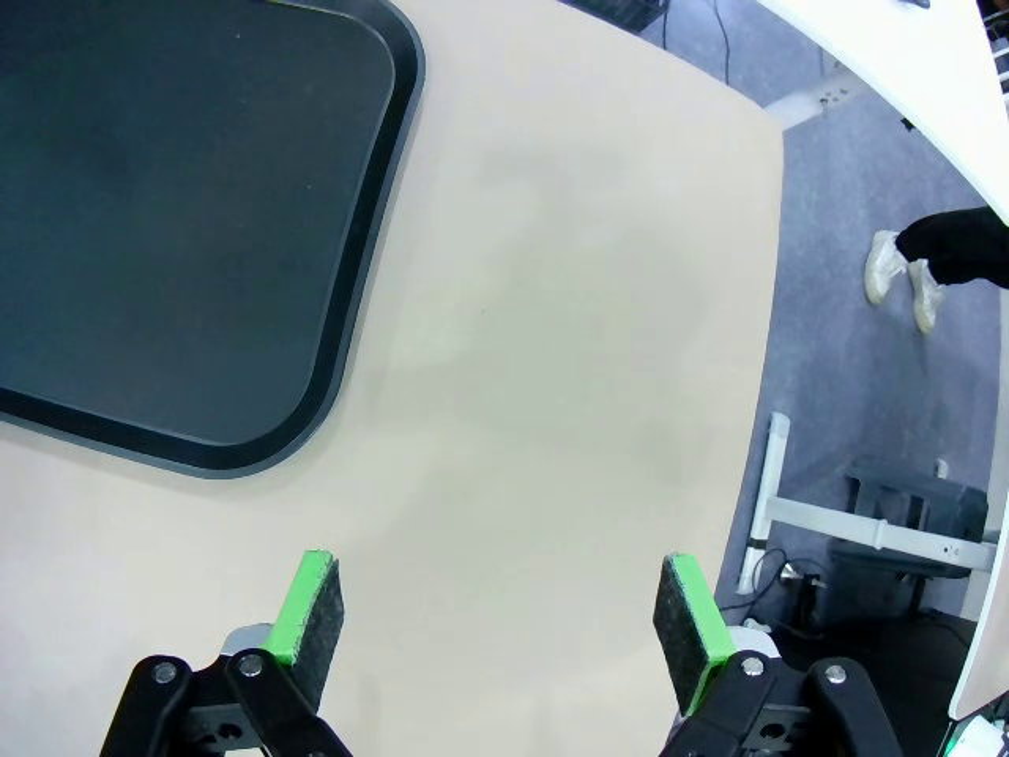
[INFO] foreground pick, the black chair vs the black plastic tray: black plastic tray
